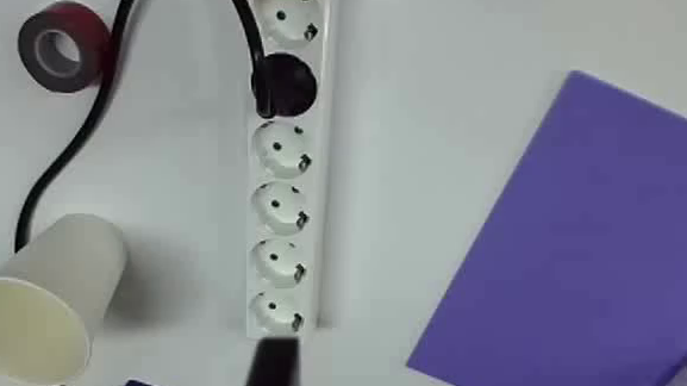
estimated depth of the spot at pixel (616, 367) (centimetres)	63.2
front-most of the spot at pixel (389, 367), the spot at pixel (33, 4)	spot at pixel (33, 4)
the spot at pixel (47, 246) z distance from camera (centimetres)	59.8
